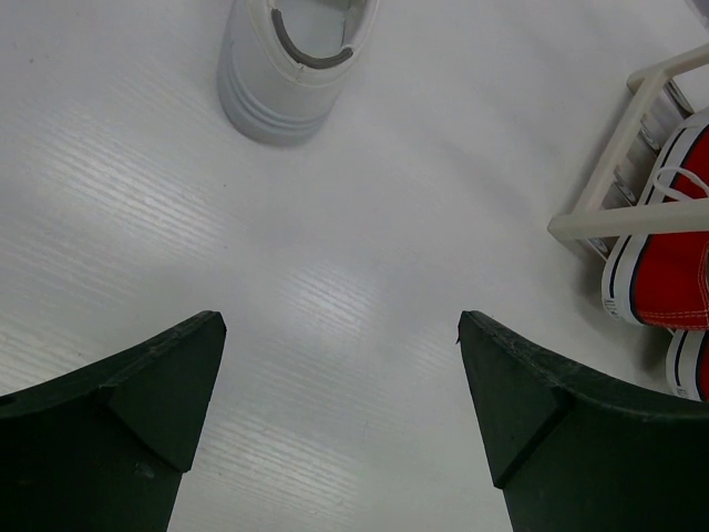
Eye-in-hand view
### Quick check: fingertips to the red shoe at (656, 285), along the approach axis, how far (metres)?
Approx. 0.112 metres.

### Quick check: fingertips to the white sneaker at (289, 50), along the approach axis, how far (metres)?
Approx. 0.123 metres.

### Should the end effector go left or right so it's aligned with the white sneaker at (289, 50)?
I'd say left.

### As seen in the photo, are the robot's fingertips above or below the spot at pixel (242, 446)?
In the photo, the robot's fingertips are above the spot at pixel (242, 446).

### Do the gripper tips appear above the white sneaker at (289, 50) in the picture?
No.

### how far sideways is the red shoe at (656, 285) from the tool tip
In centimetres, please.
For the red shoe at (656, 285): 22.9 centimetres right.

